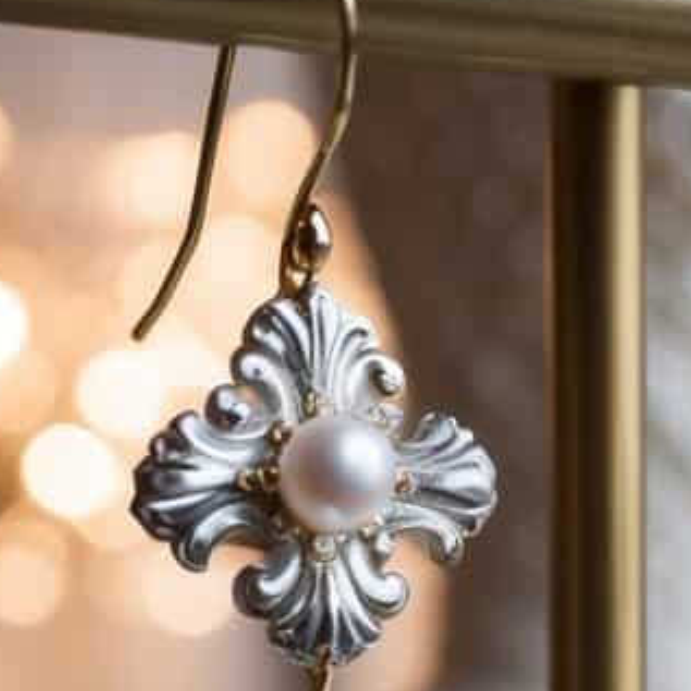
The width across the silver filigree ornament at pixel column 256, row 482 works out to 0.015 meters.
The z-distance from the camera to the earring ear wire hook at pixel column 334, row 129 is 0.162 meters.
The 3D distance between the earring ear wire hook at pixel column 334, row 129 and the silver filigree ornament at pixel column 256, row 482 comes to 0.015 meters.
